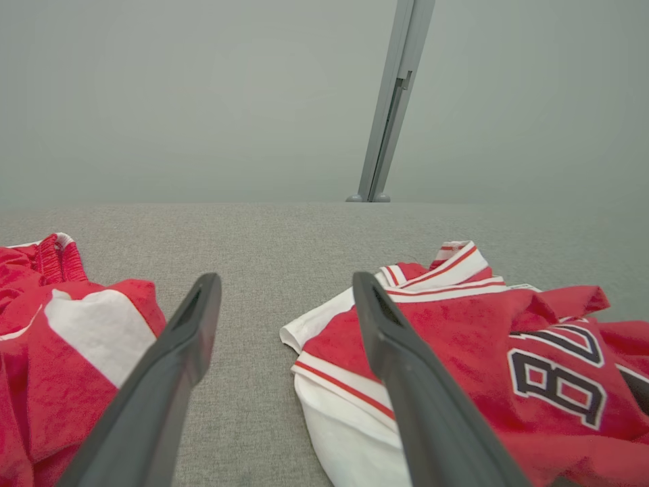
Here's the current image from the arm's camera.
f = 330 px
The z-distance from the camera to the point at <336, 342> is 216 mm.
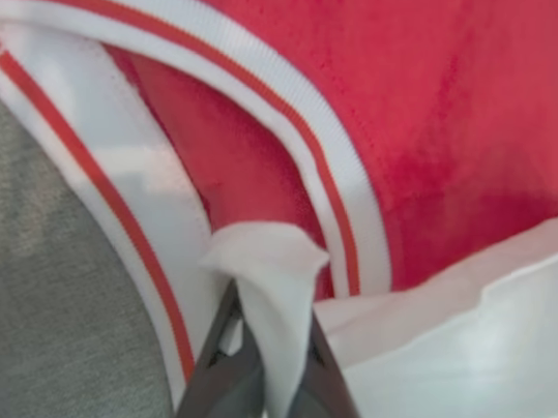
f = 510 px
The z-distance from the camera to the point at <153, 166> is 121 mm.
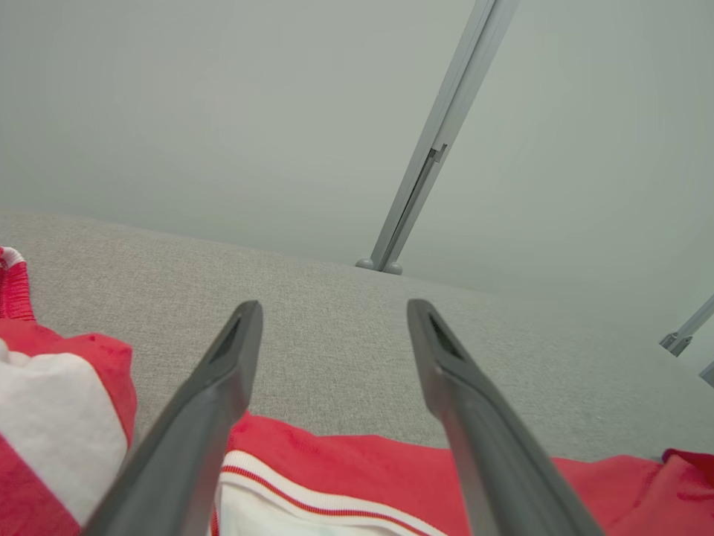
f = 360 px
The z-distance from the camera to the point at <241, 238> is 676 mm.
